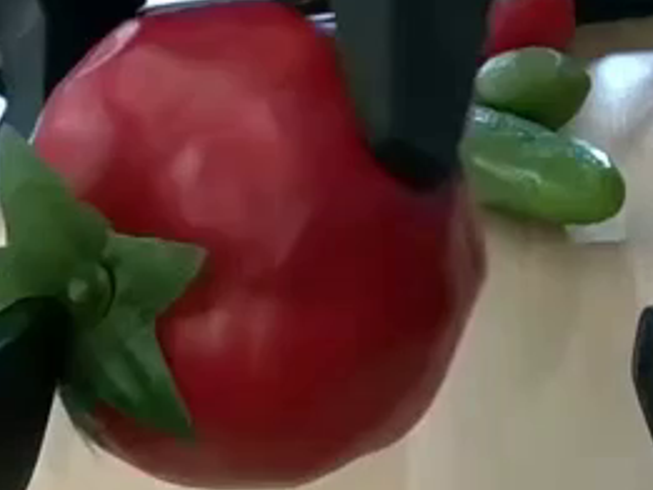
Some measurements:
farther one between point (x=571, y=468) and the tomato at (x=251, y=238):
Point (x=571, y=468).
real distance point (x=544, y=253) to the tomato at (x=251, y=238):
31 centimeters.
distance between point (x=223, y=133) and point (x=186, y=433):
4 centimeters.
